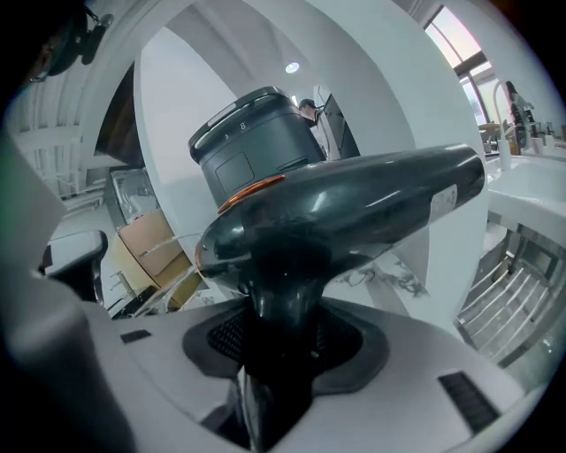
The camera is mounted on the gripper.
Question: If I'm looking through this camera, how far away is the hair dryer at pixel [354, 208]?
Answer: about 6.2 cm

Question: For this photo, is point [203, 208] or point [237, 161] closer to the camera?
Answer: point [237, 161]

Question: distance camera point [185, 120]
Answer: about 68.7 cm

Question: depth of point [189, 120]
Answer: about 72.5 cm

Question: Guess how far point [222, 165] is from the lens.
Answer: about 48.8 cm

